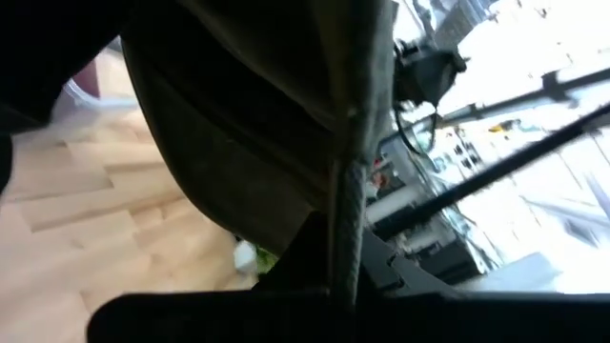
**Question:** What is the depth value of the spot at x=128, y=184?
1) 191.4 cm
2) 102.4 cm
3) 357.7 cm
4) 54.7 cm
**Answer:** 4) 54.7 cm

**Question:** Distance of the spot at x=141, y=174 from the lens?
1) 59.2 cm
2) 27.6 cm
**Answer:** 1) 59.2 cm

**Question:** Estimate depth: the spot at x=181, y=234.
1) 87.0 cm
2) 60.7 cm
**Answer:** 2) 60.7 cm

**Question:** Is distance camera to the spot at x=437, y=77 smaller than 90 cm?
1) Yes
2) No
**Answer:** 1) Yes

